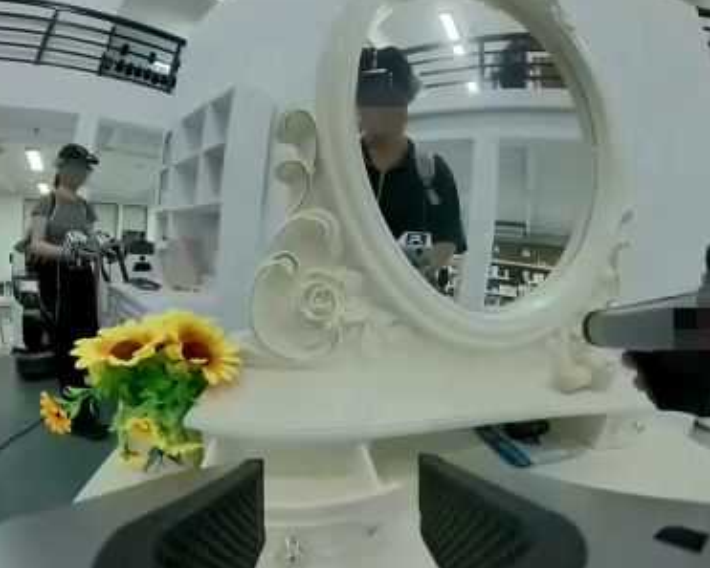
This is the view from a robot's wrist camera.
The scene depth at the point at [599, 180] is 44.0 cm.
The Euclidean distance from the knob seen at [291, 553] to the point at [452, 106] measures 368.8 cm.
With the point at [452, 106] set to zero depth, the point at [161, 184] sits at -108.7 cm.
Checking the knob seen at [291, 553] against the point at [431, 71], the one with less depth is the knob seen at [291, 553].
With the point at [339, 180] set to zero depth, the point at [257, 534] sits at -26.1 cm.
